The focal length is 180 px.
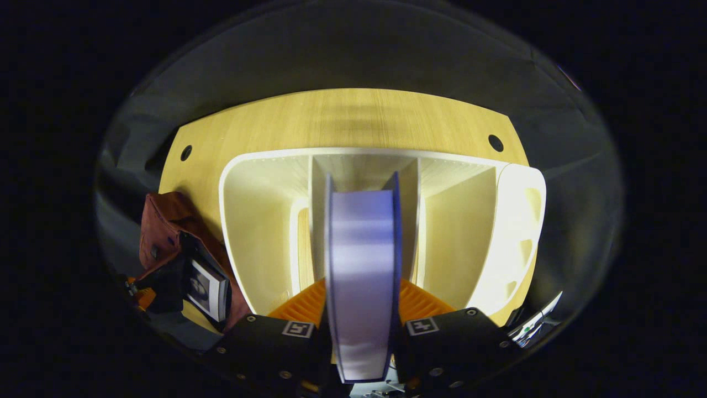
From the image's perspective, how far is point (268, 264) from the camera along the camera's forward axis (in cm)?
23.2

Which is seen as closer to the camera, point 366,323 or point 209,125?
point 366,323

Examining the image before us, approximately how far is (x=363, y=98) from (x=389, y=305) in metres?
0.417

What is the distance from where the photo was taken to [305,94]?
0.330 metres

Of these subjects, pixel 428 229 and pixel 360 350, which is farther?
pixel 428 229

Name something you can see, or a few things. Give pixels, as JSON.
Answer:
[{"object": "shelf", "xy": [464, 232]}]

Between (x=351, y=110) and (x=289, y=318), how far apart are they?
39.3cm

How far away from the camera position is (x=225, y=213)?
0.150 m

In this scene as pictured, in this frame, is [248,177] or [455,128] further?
[455,128]

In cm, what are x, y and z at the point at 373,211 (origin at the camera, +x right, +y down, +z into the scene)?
(1.5, -0.3, 11.4)

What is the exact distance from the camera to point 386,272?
0.107 meters

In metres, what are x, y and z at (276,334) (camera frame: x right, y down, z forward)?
(-0.034, 0.061, 0.061)

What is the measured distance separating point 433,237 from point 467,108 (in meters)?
0.392

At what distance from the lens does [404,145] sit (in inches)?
12.08

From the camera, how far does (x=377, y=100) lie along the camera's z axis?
1.038 ft

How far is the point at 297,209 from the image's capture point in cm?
30.9

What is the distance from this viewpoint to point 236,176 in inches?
6.30

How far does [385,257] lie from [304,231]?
22.2cm
